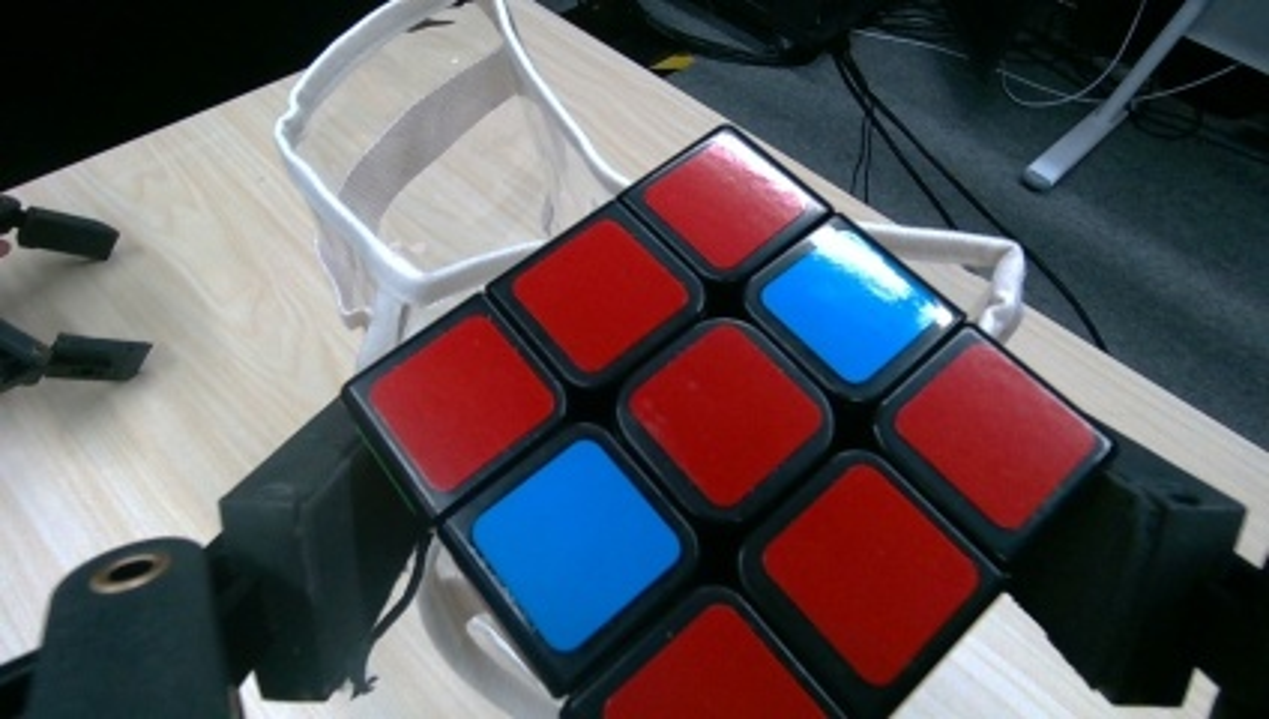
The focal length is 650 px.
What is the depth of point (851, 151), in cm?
153.5
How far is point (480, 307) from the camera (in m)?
0.063
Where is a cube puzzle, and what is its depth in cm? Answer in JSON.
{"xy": [734, 465], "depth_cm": 5.5}
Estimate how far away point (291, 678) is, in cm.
6.5
